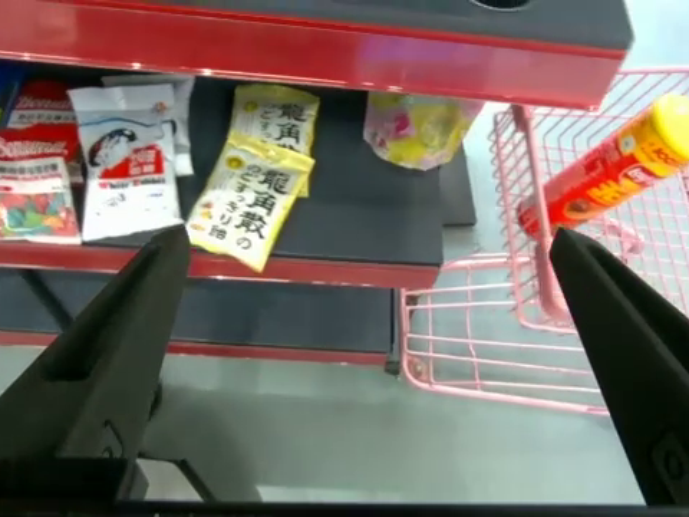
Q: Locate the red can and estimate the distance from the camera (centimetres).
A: [622, 158], 47cm
